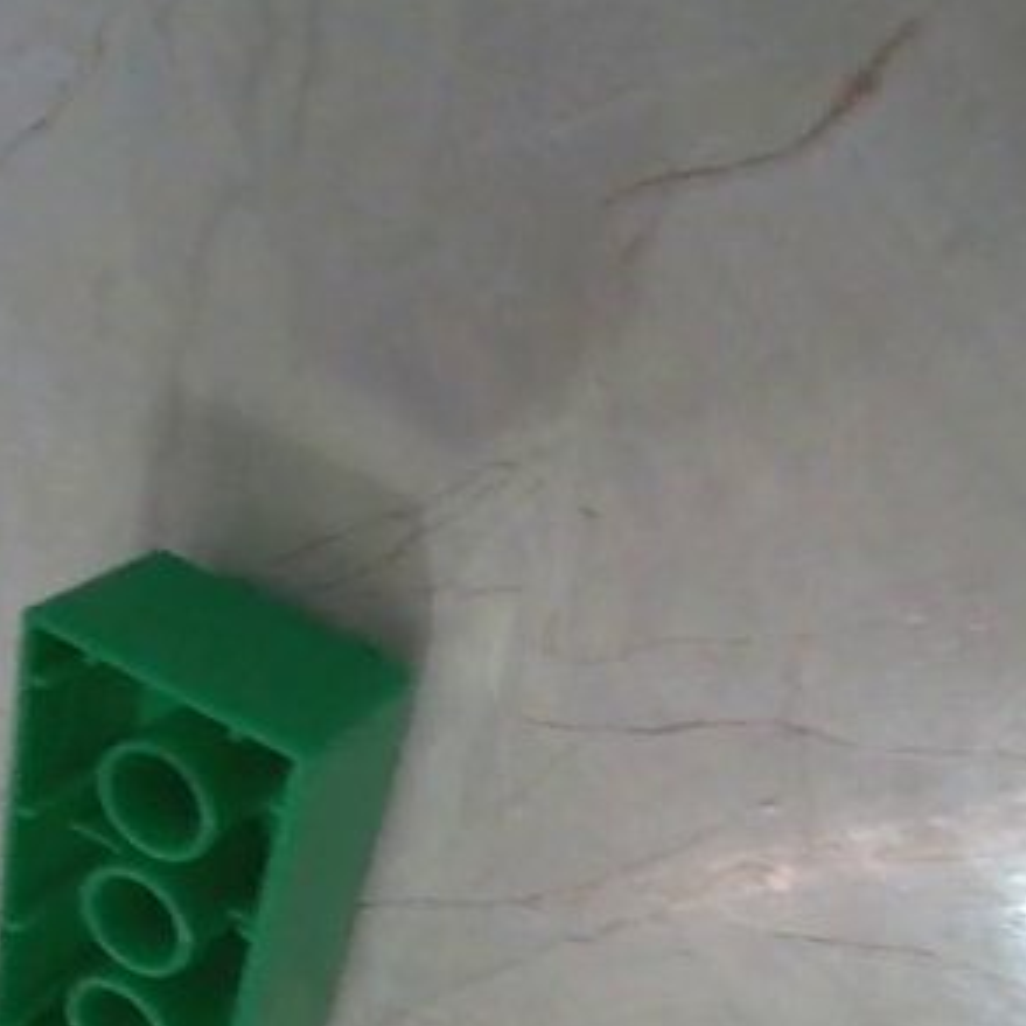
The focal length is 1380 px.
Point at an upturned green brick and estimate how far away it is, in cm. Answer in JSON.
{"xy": [176, 856], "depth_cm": 13.4}
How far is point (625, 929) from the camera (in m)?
0.149
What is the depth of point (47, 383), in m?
0.146
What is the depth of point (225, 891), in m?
0.143
